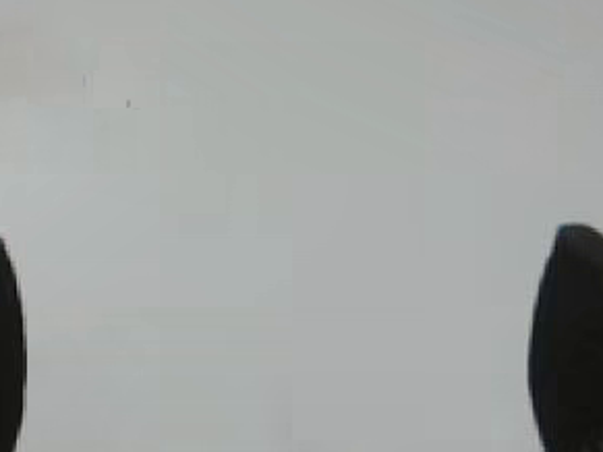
Question: How far is the surface at (222, 104) from me, looking through this camera? No need to be exact.
Answer: 32 cm

Question: Which is nearer to the camera, would you say: the surface at (577, 251) or the surface at (353, 73)?
Answer: the surface at (577, 251)

Question: Checking: how far is the surface at (427, 173) from my camera right now? No need to be exact.
Answer: 32 cm

Question: Distance, the surface at (353, 73) to the surface at (568, 150)? No need to be exact.
Answer: 7 cm

